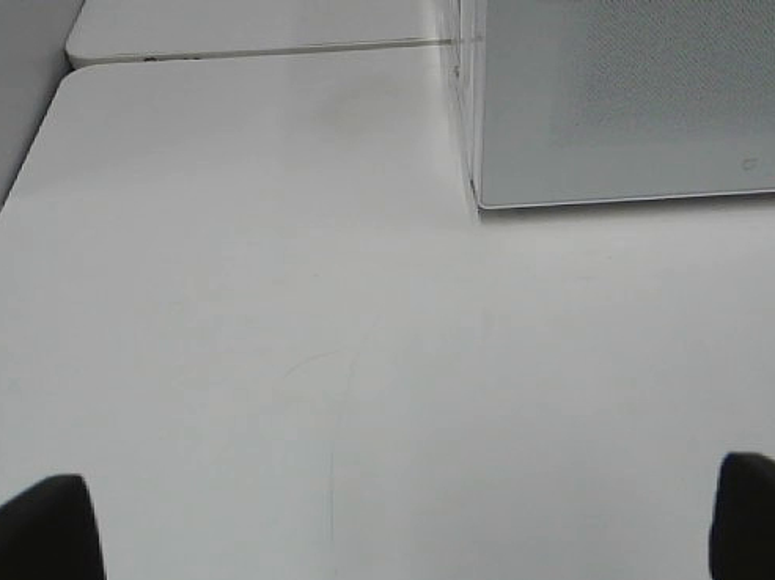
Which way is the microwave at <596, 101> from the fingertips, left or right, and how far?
About 4.7 in right.
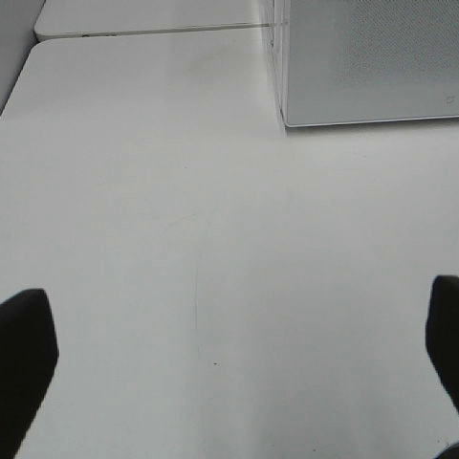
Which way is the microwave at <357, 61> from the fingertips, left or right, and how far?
About 4.7 in right.
